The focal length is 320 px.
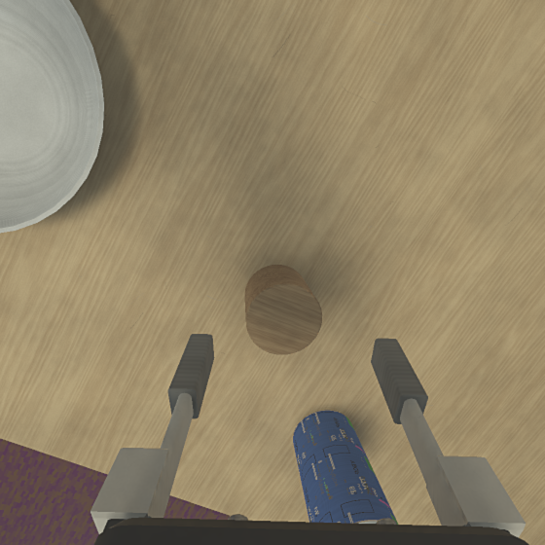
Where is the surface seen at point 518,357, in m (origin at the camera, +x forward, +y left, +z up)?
(0.343, -0.265, -0.092)

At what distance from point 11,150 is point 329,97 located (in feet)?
0.810

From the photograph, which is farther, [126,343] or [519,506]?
[519,506]

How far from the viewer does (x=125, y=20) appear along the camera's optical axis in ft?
0.745

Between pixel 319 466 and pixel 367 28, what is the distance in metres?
0.356

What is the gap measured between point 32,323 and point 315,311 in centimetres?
24.8

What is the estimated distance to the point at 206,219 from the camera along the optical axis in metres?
0.270

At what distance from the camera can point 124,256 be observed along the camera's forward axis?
272mm

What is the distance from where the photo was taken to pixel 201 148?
0.255 metres

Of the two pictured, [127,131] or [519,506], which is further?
[519,506]

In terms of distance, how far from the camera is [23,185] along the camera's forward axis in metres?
0.238

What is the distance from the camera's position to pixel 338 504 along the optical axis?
23.7 cm

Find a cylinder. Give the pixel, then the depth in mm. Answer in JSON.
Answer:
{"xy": [281, 310], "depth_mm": 237}

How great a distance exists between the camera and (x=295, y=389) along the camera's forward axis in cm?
32.5

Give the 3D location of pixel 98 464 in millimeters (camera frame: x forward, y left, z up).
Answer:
(326, 178, -197)

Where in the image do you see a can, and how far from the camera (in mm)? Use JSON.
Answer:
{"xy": [337, 472], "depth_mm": 261}

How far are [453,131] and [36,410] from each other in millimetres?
456

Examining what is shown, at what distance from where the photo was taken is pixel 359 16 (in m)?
0.241
